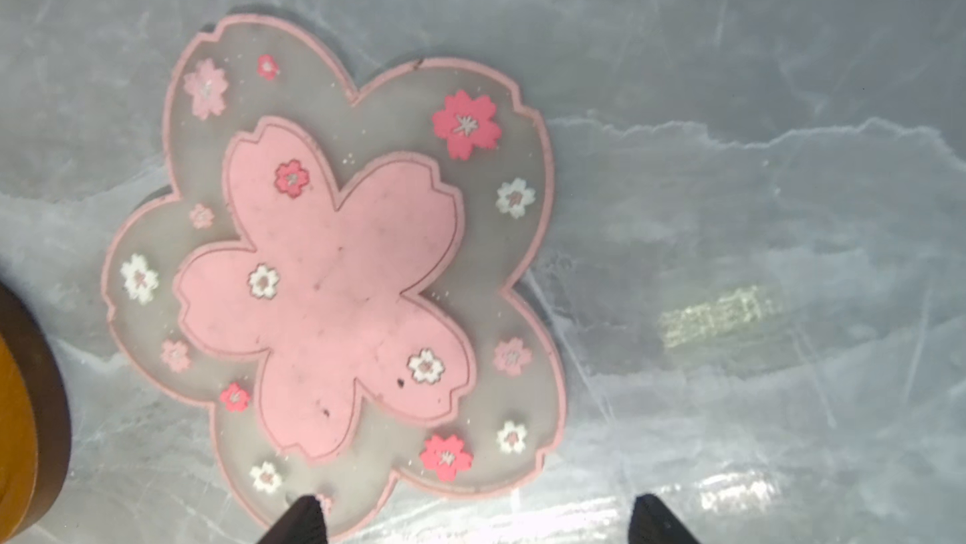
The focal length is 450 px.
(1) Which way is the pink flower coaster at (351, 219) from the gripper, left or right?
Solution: left
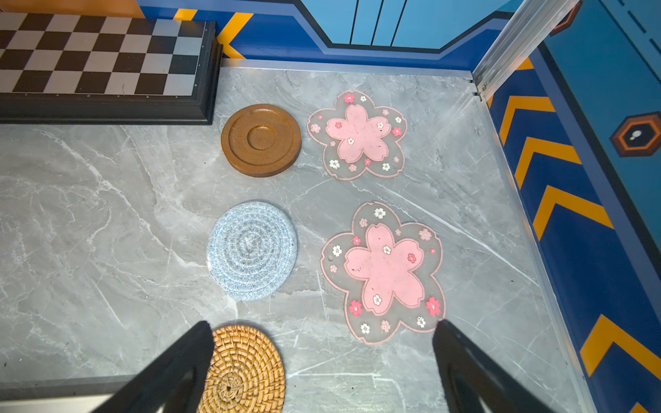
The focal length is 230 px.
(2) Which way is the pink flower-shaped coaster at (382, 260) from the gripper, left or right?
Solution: right
